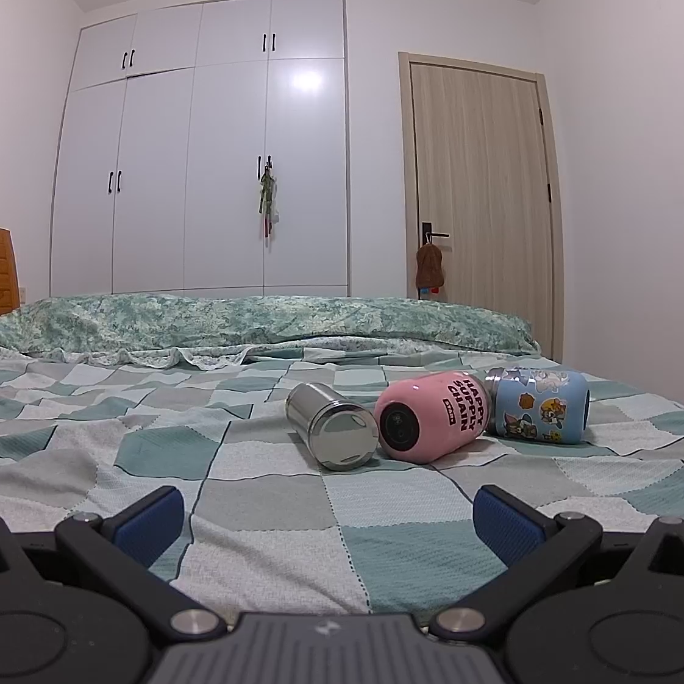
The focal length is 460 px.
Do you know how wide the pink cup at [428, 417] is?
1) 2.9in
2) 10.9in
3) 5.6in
1)
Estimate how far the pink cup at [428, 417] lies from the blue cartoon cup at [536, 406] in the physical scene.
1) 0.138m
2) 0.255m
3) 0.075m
1)
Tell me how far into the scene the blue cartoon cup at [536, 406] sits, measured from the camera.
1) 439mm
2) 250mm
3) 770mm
1)
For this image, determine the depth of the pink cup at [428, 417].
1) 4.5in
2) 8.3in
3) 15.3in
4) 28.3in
3)
